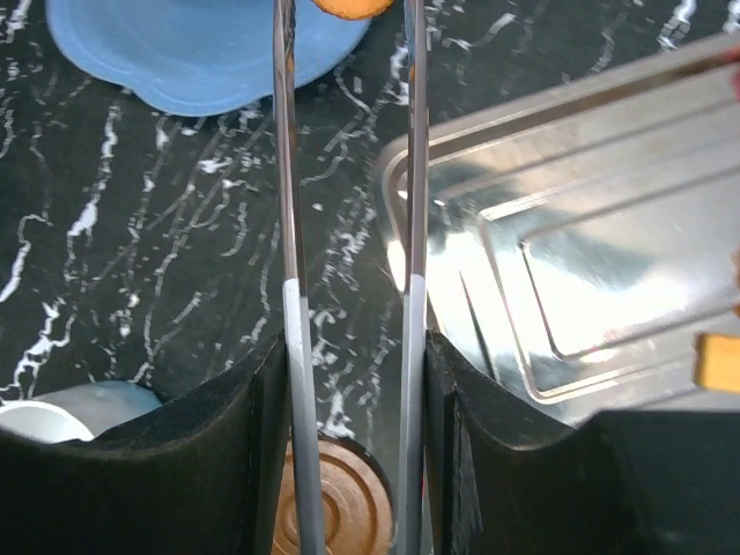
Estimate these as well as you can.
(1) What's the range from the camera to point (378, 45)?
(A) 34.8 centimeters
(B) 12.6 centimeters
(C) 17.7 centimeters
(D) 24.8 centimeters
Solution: A
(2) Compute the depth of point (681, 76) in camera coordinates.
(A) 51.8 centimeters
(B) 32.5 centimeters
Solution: B
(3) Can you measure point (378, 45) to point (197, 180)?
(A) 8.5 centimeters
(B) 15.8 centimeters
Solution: B
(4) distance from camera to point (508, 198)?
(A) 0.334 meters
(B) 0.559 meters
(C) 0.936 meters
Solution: A
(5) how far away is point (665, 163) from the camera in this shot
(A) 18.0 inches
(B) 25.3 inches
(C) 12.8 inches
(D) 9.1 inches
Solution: C
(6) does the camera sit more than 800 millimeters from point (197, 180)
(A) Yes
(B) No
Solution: B
